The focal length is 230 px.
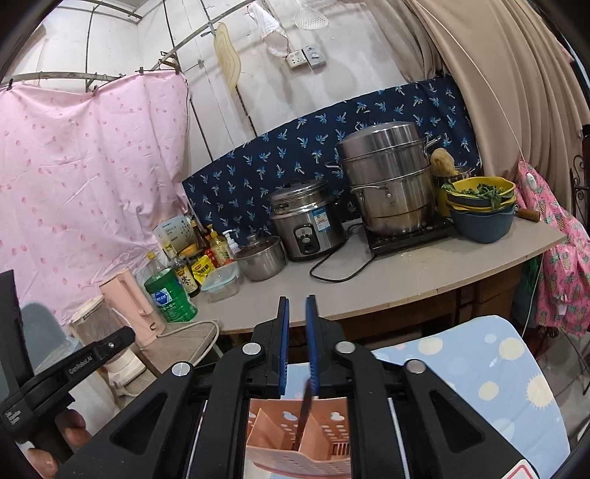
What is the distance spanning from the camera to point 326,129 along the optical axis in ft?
2.85

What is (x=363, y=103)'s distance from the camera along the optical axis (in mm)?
790

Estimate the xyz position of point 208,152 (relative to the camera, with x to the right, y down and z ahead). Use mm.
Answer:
(-481, -522, 1110)

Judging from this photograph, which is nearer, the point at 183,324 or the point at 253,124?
the point at 183,324

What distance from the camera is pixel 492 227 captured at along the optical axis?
0.44 meters

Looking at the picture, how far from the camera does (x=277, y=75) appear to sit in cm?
89.5

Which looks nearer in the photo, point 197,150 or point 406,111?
point 406,111

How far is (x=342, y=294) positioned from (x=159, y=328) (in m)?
0.58

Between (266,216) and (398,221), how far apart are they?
0.67 m

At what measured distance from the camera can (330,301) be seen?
0.55 meters

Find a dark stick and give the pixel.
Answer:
[304,413]

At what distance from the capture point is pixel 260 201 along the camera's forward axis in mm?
1079

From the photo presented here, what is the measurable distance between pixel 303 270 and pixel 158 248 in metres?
0.70

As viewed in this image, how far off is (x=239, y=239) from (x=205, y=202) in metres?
0.27

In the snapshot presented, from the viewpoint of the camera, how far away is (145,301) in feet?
1.81

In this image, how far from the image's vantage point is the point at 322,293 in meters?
0.60

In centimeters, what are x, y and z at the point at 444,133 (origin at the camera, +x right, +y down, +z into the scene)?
(60.8, -46.9, 71.0)

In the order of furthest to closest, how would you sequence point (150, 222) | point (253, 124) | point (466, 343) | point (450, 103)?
point (253, 124), point (150, 222), point (450, 103), point (466, 343)
